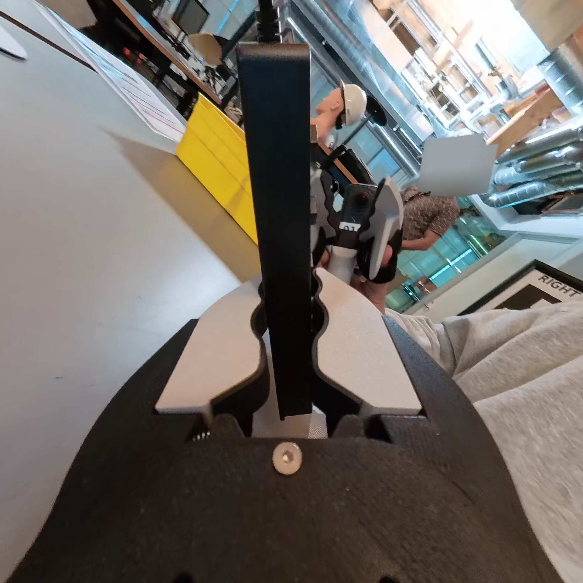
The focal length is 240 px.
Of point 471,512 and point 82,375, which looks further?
point 82,375

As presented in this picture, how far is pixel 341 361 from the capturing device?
7.6 cm

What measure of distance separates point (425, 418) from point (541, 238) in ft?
14.101

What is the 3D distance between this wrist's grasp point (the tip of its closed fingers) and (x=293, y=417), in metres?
0.136

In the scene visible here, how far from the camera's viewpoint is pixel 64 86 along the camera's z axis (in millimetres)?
300

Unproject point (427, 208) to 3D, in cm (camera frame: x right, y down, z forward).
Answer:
(99.2, -60.3, 178.3)

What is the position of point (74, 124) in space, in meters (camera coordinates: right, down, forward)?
(-0.233, -0.180, 0.262)

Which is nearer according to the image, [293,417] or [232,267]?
[293,417]

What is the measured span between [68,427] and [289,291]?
0.112m

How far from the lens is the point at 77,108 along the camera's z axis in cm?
29.1

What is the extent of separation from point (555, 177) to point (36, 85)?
396.1 centimetres

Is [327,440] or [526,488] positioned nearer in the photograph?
[327,440]

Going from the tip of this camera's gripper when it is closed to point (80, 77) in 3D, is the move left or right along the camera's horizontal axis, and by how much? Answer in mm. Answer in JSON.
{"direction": "left", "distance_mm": 304}

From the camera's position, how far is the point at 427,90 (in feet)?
12.427

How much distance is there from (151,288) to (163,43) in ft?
8.528

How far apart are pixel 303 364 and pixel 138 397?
0.230 feet

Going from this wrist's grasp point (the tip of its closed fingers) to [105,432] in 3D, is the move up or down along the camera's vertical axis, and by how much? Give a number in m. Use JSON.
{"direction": "down", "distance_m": 0.042}

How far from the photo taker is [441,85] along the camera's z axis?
3583 millimetres

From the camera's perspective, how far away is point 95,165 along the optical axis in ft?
0.795

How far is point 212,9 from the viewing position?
15.842ft

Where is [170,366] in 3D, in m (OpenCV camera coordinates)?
(-0.037, 0.023, 0.075)

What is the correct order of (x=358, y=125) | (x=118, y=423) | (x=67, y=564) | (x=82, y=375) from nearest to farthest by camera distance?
(x=67, y=564)
(x=118, y=423)
(x=82, y=375)
(x=358, y=125)

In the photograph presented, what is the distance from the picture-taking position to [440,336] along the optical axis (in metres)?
0.407

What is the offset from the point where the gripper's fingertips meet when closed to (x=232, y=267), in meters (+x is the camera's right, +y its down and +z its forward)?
(-0.074, -0.023, 0.170)

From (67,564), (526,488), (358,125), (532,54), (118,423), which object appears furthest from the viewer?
(358,125)

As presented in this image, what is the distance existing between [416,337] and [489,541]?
0.374 meters

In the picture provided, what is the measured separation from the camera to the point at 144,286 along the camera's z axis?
0.615 feet
